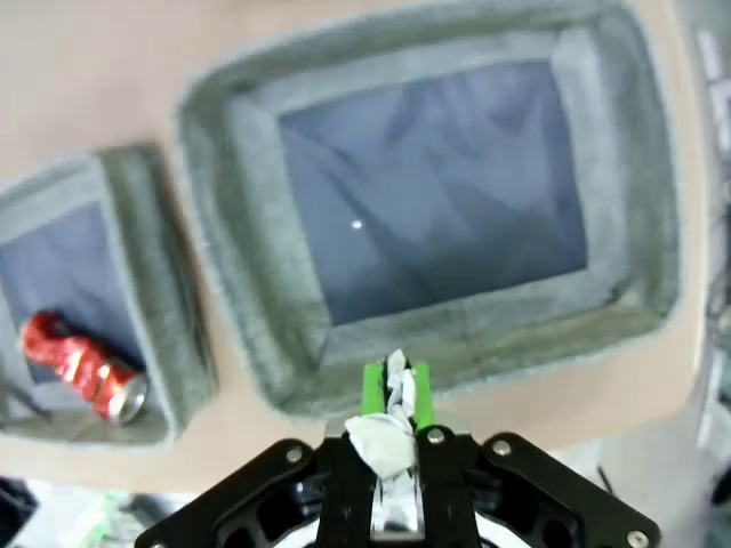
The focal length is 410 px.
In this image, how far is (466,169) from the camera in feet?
0.922

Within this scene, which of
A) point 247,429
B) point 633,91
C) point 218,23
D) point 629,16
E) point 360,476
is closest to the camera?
point 360,476

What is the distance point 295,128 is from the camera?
0.275m

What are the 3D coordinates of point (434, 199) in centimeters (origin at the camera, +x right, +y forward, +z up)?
(4.5, 28.7, 5.8)

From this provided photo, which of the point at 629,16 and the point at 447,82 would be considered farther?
the point at 447,82

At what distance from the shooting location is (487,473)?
96 mm

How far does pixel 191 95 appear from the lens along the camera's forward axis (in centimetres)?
20.1

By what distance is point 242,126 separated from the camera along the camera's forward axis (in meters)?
0.267

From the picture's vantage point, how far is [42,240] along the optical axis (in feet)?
0.999

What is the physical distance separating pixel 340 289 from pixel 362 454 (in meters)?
0.208

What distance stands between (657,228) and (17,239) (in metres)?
0.551

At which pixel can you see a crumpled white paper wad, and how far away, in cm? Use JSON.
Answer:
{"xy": [382, 440], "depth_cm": 10.8}

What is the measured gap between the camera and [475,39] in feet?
0.806

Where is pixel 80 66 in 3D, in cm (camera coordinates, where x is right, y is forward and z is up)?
(-25.5, 26.6, 18.9)

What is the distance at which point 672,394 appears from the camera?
0.329 m

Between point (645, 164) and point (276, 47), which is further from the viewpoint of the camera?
point (645, 164)

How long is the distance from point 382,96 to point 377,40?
48 millimetres

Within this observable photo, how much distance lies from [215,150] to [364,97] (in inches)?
4.25
